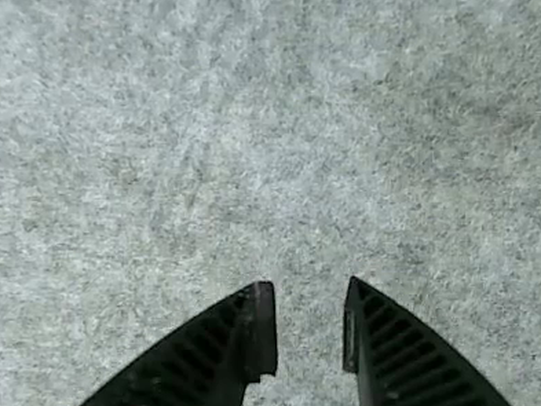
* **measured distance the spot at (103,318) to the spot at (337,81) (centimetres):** 11.0
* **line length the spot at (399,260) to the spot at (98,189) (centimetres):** 9.5
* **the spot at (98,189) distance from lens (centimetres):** 19.1
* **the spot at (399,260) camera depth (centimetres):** 19.6
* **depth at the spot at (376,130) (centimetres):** 17.8
